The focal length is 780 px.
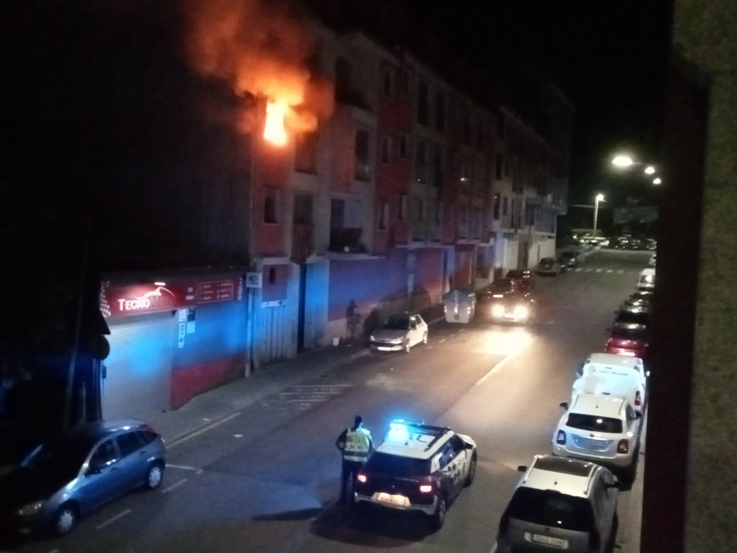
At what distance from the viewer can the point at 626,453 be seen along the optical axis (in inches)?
555

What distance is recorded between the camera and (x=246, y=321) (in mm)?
22453

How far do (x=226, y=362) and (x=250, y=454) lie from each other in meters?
6.36

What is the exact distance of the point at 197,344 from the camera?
20.2 m

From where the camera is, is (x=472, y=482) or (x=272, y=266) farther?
(x=272, y=266)

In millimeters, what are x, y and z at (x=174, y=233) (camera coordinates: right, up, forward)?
(-5303, 1183, 21312)

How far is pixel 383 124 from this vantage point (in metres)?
31.0

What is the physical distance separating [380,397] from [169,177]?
8.20 m

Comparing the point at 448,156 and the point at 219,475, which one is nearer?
the point at 219,475

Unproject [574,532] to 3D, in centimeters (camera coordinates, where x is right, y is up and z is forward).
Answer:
(266, -329, 1008)

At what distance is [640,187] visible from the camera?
71125 millimetres

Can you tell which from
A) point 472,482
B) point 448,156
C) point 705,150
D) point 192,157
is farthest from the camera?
point 448,156

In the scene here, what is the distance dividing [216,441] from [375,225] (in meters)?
15.1

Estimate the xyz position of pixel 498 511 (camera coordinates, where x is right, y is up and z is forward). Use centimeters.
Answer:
(215, -390, 1297)

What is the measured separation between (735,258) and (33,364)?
13.5 m

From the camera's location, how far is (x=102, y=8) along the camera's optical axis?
19.7m

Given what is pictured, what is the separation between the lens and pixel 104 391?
1694 cm

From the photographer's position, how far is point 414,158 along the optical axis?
34.6 meters

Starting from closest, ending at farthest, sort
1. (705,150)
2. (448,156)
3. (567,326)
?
(705,150)
(567,326)
(448,156)

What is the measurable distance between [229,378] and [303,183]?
7126 millimetres

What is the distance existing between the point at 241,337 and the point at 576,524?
13.9 meters

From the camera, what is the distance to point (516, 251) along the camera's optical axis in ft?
184

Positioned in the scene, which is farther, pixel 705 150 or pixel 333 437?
pixel 333 437
